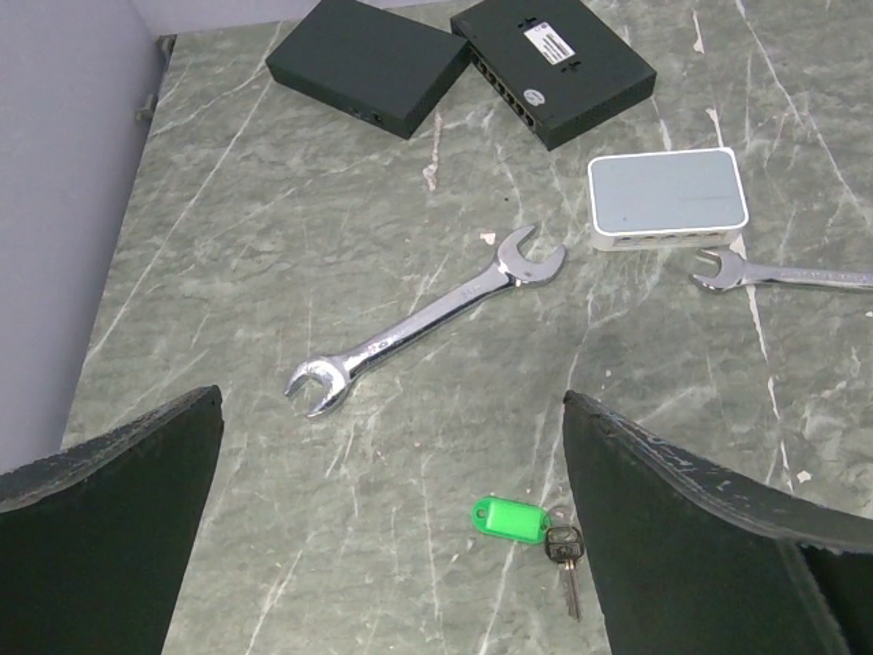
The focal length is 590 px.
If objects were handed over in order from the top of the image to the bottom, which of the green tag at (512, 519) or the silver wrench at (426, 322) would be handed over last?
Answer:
the green tag
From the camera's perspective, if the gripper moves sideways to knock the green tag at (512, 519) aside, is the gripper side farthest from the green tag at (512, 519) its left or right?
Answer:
left
